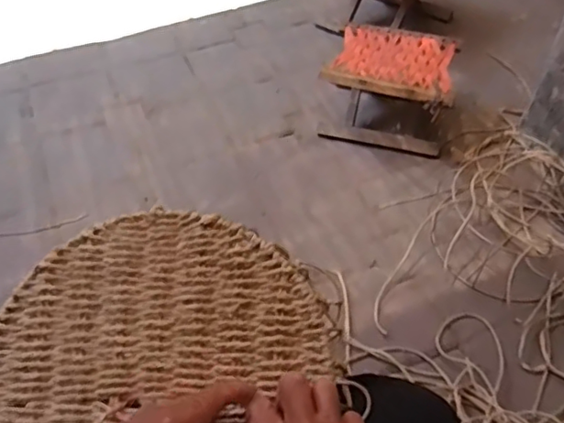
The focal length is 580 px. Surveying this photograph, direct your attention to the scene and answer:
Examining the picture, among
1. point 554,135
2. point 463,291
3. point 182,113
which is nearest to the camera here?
point 463,291

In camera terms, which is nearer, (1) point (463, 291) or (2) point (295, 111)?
(1) point (463, 291)

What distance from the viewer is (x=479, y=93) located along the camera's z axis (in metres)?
1.509

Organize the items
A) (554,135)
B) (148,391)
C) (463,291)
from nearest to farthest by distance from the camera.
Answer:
(148,391) → (463,291) → (554,135)

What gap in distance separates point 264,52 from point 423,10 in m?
0.528

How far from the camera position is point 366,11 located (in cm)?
172.1

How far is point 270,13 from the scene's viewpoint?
172.8 centimetres

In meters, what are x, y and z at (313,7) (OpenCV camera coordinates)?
(0.095, -0.620, 1.736)

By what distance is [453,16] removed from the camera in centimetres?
173.9

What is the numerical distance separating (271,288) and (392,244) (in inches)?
29.41

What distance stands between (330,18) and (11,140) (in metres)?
0.928

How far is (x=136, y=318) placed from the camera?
1.590 ft

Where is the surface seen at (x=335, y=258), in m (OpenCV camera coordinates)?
(0.105, 0.092, 1.157)

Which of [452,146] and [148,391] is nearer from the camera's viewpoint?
[148,391]

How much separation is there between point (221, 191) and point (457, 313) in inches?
21.61

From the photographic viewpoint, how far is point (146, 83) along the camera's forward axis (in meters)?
1.494

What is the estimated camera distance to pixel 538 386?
3.307 ft

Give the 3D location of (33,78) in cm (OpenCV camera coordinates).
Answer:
(-65.1, -35.1, 152.2)

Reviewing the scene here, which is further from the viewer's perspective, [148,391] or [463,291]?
[463,291]

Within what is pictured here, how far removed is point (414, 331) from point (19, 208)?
85.1 centimetres

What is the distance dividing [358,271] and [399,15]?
0.836 m

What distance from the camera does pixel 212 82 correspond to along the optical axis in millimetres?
1497

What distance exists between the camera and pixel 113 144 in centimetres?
137.6
